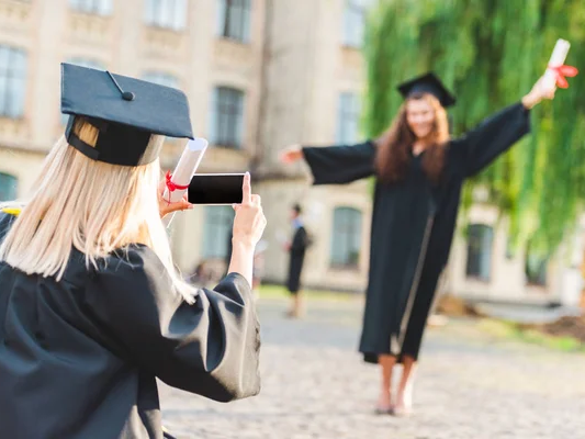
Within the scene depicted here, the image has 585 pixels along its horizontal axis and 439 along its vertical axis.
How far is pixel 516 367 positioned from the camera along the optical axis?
352 inches

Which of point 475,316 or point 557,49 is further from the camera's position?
point 475,316

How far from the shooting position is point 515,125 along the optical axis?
5.68m

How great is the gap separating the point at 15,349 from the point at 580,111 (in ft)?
36.2

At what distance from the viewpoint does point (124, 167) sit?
2138 millimetres

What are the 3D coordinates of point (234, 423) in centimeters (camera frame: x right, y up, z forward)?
(-34, -119, 509)

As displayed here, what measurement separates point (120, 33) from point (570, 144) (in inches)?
675

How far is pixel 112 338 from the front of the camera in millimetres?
2092

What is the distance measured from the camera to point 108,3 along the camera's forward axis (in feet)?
84.8

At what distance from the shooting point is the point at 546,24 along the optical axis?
12205mm

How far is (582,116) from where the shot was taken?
11960 mm

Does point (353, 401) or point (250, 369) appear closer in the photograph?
point (250, 369)

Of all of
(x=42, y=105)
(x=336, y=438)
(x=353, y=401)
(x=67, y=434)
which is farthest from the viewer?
(x=42, y=105)

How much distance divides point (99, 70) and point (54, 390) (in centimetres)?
83

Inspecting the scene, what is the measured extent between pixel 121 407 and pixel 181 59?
25175mm

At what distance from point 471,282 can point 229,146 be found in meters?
8.85

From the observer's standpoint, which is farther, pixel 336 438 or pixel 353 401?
pixel 353 401

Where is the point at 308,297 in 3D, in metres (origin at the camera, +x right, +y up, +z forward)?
(0.42, -2.00, 22.12)

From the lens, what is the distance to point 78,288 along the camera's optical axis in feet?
6.71

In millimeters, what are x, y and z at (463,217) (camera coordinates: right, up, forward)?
(2944, 28, 14922)

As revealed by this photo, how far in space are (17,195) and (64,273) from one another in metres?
21.8

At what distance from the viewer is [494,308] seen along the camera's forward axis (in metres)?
26.5

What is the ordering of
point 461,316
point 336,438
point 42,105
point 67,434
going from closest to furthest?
point 67,434
point 336,438
point 461,316
point 42,105
